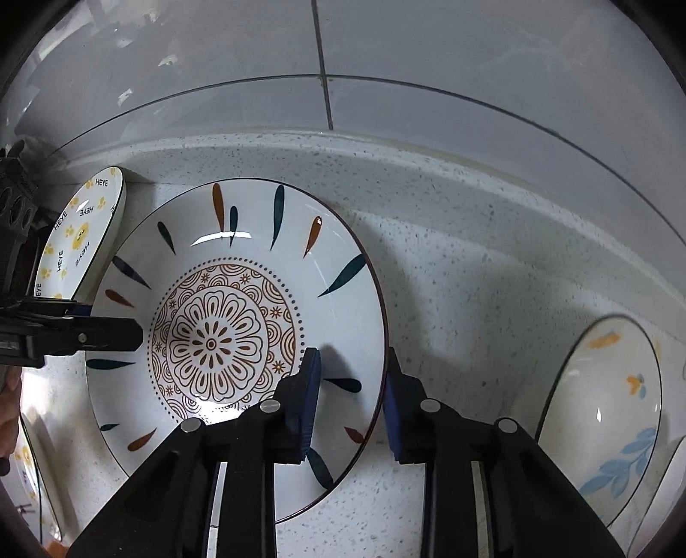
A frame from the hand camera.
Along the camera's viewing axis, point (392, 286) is 0.14 metres out.
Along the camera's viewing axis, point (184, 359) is 0.13 metres out.
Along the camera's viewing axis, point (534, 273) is 0.13 metres out.
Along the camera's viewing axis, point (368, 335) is 0.11 metres out.
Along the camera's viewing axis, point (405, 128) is 0.11 metres out.
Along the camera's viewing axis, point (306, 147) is 0.13 metres out.
